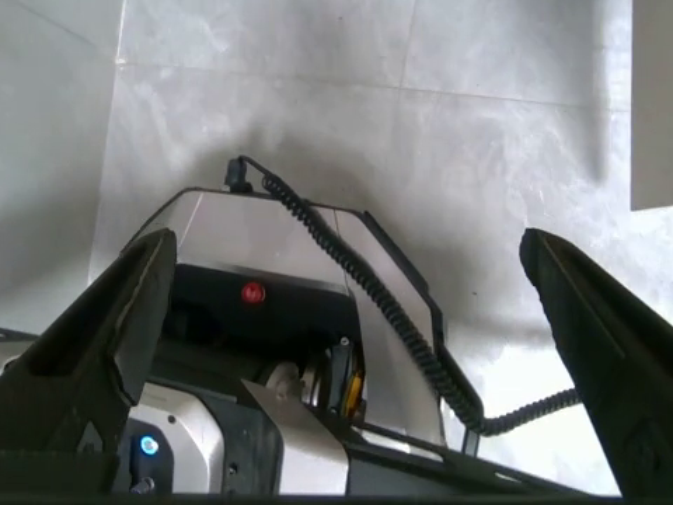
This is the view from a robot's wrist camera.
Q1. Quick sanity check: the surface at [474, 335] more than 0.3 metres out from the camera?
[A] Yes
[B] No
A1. A

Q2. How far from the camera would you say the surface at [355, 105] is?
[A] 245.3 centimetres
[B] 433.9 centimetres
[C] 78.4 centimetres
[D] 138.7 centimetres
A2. C

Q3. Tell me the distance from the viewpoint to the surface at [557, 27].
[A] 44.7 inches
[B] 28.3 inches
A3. B

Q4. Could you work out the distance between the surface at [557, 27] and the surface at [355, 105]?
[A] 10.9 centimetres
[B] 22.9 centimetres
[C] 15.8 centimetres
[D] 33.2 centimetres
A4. D

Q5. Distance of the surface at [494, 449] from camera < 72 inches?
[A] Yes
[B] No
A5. A

